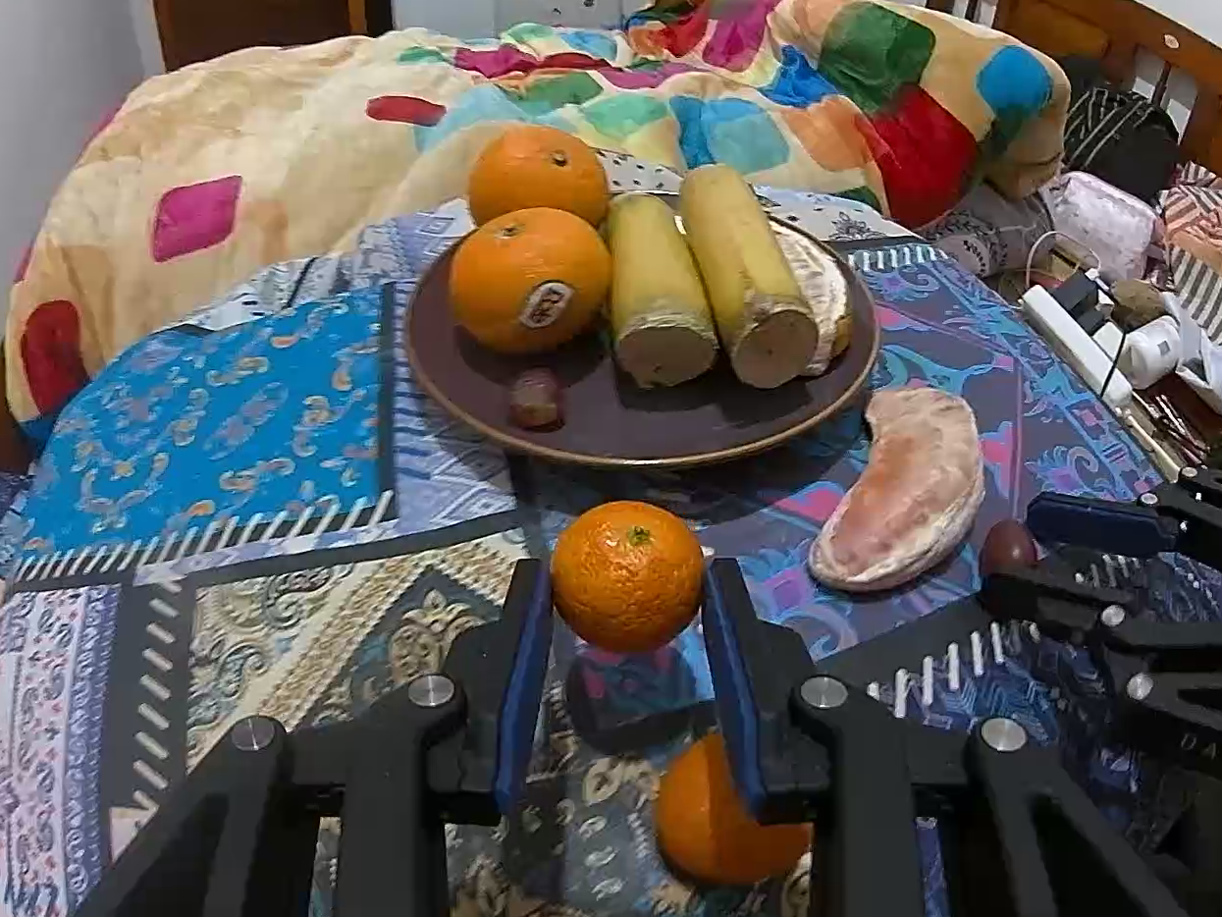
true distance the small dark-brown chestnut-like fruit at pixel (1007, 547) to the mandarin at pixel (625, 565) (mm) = 135
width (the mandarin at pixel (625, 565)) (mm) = 30
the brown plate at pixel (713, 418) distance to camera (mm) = 209
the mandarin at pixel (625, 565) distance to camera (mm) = 114
